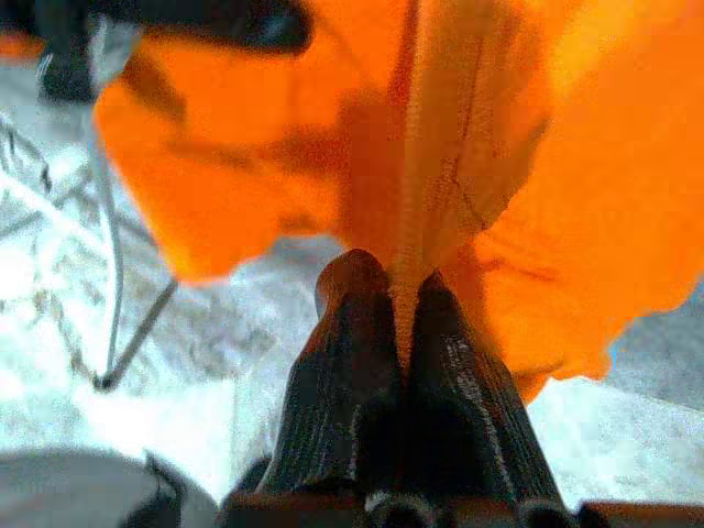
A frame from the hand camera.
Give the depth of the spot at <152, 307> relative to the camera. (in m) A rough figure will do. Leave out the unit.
0.89
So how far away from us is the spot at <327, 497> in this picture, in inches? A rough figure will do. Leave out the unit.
3
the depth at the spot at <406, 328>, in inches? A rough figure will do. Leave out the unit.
3
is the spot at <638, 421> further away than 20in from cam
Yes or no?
yes
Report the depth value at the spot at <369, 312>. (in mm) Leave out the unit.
70
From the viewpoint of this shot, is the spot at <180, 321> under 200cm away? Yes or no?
yes
